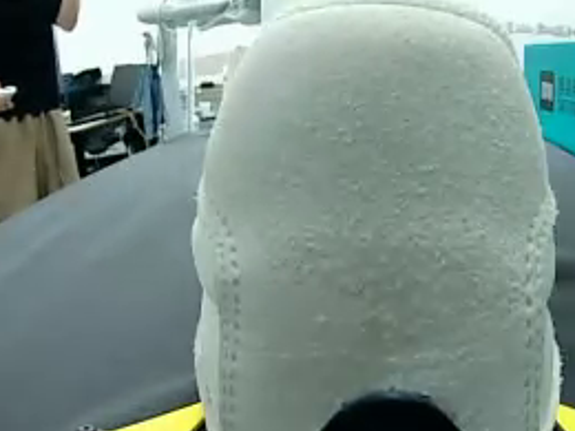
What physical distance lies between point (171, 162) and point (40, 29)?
1116 mm

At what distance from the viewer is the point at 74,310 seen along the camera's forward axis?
0.795 ft

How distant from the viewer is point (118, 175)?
24.39 inches

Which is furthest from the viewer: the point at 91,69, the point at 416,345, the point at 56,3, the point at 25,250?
the point at 91,69

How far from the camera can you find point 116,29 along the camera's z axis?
4618mm

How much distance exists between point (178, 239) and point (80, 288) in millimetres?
85

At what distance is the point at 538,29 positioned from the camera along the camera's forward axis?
3495mm

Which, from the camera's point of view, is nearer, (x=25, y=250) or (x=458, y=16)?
(x=458, y=16)

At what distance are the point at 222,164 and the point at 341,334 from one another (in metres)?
0.033

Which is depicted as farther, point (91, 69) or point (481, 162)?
point (91, 69)

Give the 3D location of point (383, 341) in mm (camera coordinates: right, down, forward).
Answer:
(14, 18, 65)

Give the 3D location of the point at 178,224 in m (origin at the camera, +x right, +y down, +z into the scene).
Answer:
(-0.088, 0.006, 0.367)

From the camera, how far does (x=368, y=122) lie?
0.066m

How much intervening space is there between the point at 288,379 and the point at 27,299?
25.8cm

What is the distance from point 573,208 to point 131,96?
229.4cm

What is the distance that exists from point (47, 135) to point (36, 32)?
0.360m

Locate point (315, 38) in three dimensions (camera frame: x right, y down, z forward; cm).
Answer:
(0.4, -2.8, 7.0)

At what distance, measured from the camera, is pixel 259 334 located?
0.071m

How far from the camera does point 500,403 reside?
0.208 ft

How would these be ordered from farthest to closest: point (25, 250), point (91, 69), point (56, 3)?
point (91, 69)
point (56, 3)
point (25, 250)

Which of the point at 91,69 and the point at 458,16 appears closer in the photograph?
the point at 458,16

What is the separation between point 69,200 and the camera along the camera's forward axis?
1.691 feet

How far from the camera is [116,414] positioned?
15.6 cm
